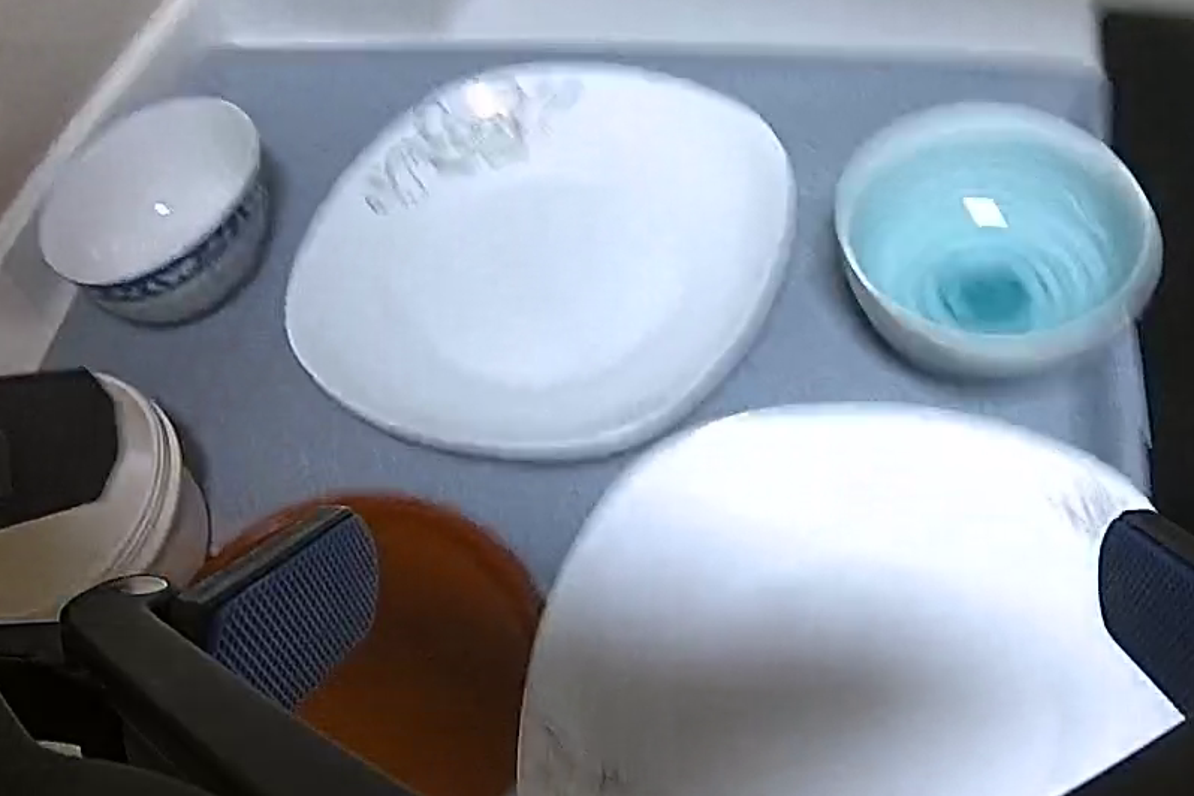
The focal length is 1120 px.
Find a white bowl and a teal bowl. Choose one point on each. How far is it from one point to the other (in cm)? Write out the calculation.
White bowl: pixel (160, 214), depth ≈ 44.7 cm
Teal bowl: pixel (1000, 241), depth ≈ 45.6 cm
Difference in the image plane ≈ 36.5 cm
Depth difference = 45.6 - 44.7 = 0.9 cm
Distance = √(difference in the image plane² + depth difference²) = √(36.5² + 0.9²) = 36.5 cm
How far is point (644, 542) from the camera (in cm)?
37.4
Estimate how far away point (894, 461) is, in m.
0.388
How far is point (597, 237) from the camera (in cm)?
47.8
